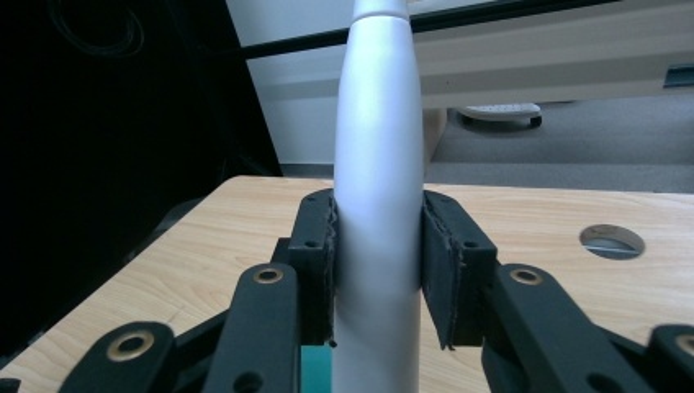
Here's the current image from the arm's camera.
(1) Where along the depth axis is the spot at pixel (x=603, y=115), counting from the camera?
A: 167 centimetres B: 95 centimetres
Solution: A
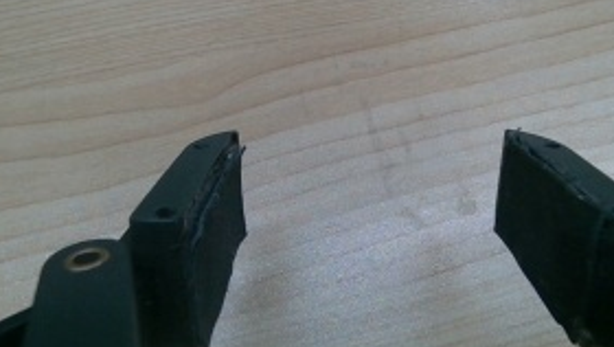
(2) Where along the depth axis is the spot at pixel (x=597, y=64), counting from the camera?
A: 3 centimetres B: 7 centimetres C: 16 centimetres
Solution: C
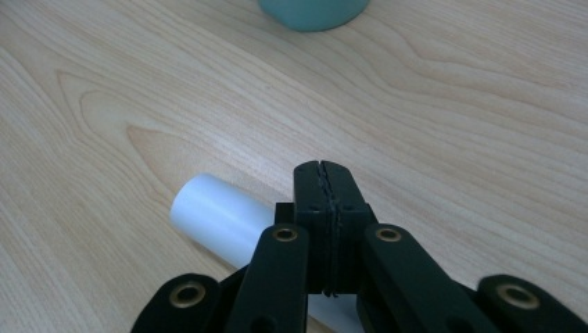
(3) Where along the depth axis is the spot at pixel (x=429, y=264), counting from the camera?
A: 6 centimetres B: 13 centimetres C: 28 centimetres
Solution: A
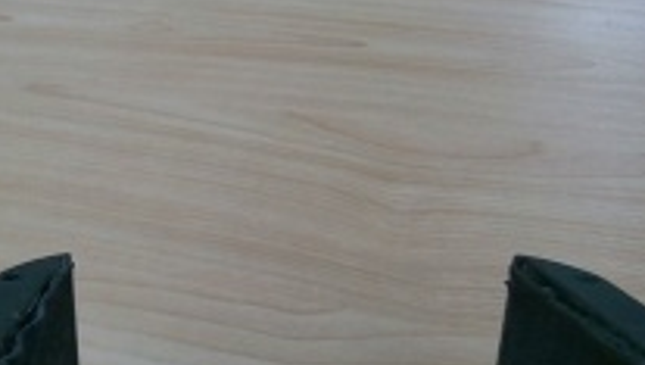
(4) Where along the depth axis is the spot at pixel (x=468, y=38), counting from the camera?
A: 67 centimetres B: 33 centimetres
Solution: B
